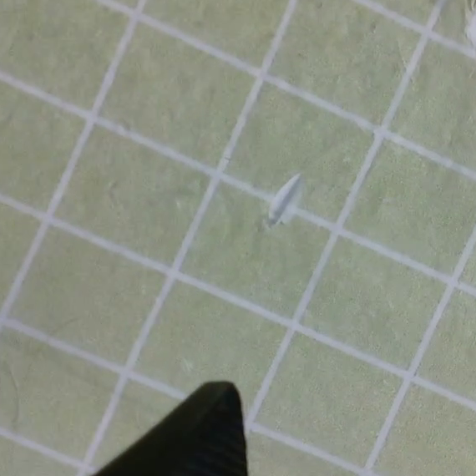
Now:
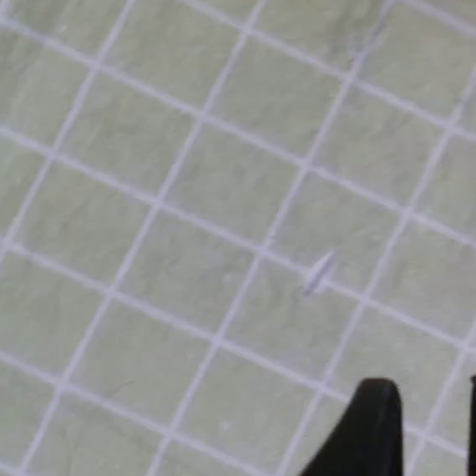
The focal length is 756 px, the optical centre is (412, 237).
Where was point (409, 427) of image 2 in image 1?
[390, 368]
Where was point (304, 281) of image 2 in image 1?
[268, 208]
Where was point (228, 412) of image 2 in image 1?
[184, 351]
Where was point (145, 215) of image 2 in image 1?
[79, 131]
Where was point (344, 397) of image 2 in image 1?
[317, 337]
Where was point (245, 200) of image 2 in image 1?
[196, 116]
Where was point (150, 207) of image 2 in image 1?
[84, 122]
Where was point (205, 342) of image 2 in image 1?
[160, 275]
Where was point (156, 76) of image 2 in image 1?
out of view
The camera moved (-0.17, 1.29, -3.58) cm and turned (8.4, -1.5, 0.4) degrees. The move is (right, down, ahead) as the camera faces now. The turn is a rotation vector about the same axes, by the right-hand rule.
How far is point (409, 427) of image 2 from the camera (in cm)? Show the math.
Match in image 1: (390, 368)
Lens distortion: small
Without the rotation = (390, 368) rotated by (-8.4, 1.5, -0.4) degrees = (411, 486)
Parallax in y = 486 − 427 = 59 px
Pixels from centre = 486 − 237 = 249 px
Depth = (focal length × move down − pixels from centre × move ahead) / parallax = (756 × 1.29 − 249 × (-3.58)) / 59 = (975.24 − (-891.42)) / 59 = 1866.66 / 59 = 31.6 cm
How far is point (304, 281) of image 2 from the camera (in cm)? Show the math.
Match in image 1: (268, 208)
Lens distortion: small
Without the rotation = (268, 208) rotated by (-8.4, 1.5, -0.4) degrees = (288, 320)
Parallax in y = 320 − 281 = 39 px
Pixels from centre = 320 − 237 = 83 px
Depth = (focal length × move down − pixels from centre × move ahead) / parallax = (756 × 1.29 − 83 × (-3.58)) / 39 = (975.24 − (-297.14)) / 39 = 1272.38 / 39 = 32.6 cm
